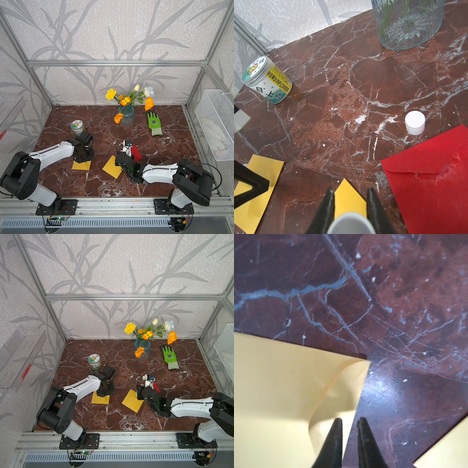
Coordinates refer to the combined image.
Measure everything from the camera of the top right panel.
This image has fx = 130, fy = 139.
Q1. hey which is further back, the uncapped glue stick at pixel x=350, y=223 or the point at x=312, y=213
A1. point at x=312, y=213

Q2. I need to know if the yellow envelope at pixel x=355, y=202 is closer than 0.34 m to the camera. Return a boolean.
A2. true

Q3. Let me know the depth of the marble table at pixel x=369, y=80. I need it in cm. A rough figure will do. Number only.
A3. 27

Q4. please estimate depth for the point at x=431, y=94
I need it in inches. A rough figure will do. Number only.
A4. 8

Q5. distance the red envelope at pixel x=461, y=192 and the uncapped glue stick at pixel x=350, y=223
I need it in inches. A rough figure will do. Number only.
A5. 5

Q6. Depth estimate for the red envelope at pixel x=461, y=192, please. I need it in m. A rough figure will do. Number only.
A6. 0.13

